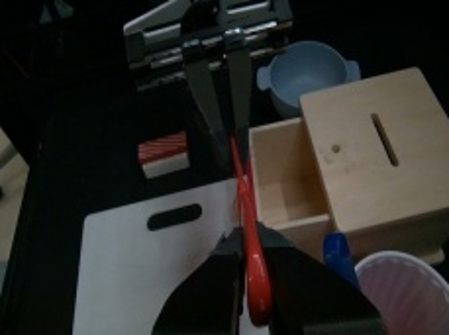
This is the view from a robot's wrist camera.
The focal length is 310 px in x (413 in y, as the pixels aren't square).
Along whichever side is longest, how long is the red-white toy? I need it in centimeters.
7.5 cm
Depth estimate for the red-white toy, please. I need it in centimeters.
48.1 cm
